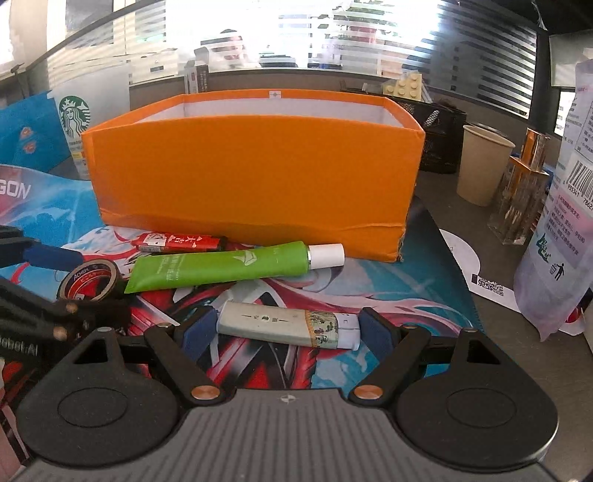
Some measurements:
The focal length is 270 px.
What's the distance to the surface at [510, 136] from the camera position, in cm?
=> about 38.1 centimetres
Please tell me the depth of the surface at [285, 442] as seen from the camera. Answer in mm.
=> about 42 millimetres
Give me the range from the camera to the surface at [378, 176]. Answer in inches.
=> about 6.6 inches
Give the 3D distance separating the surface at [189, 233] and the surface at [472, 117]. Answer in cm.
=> about 51.7 centimetres
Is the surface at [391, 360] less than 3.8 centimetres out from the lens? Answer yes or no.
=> no
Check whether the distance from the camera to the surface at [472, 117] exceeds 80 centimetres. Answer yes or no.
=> no
